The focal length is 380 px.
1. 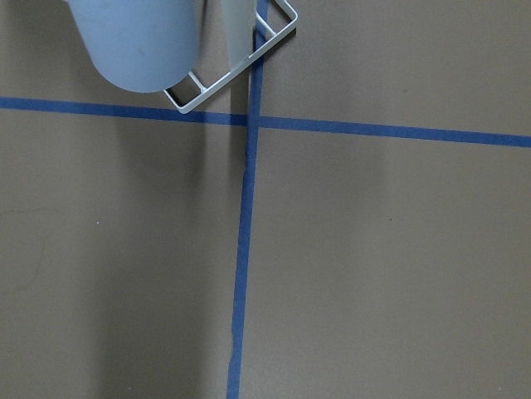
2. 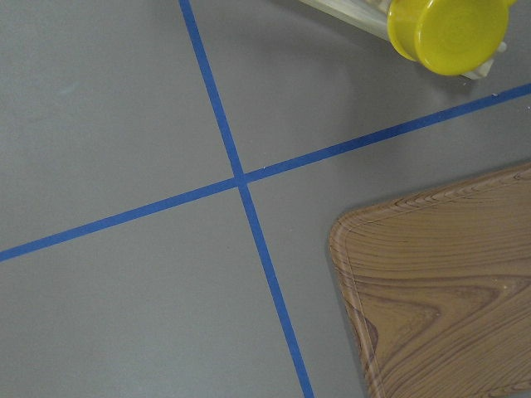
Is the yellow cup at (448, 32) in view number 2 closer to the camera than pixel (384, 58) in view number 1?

Yep.

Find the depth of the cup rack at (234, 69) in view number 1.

33.3 centimetres.

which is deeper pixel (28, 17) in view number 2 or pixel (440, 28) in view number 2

Pixel (28, 17) in view number 2.

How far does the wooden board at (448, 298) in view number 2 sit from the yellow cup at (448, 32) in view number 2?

24.0 centimetres.

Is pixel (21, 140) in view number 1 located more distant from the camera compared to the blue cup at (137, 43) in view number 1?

Yep.

